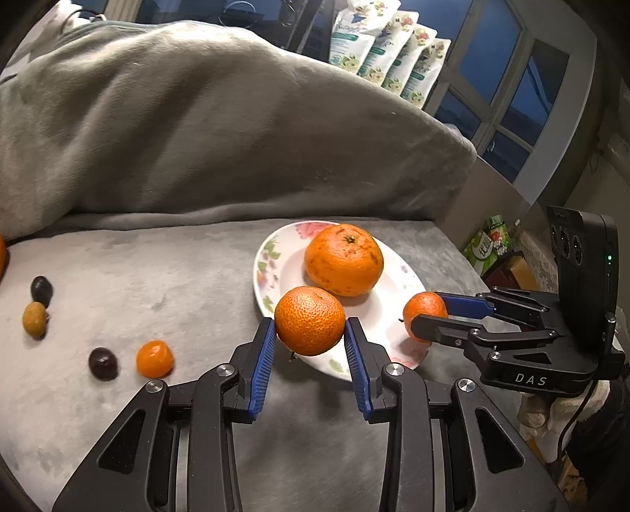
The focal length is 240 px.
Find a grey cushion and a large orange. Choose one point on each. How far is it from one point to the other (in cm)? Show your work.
Grey cushion: pixel (176, 285), depth ~ 18.4 cm
Large orange: pixel (342, 258), depth ~ 19.8 cm
Difference in the image plane ~ 14.3 cm
Depth difference = 19.8 - 18.4 = 1.4 cm
Distance = sqrt(difference in the image plane**2 + depth difference**2) = sqrt(14.3**2 + 1.4**2) = 14.4 cm
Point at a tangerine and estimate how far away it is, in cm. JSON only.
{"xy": [154, 358], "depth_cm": 12.3}
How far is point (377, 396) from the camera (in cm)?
6.8
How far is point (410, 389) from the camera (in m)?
0.07
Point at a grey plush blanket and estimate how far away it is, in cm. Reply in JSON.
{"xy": [130, 127], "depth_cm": 14.0}
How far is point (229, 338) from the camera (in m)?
0.17
